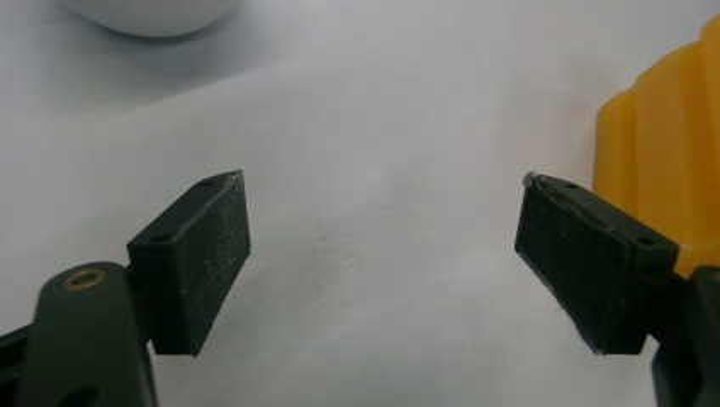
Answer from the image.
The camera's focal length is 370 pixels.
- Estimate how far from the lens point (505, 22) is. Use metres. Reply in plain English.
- Point (505, 22) sits about 0.228 m away.
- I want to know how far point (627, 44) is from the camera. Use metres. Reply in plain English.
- I'd estimate 0.245 m.
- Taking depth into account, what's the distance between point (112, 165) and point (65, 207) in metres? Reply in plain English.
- roughly 0.022 m
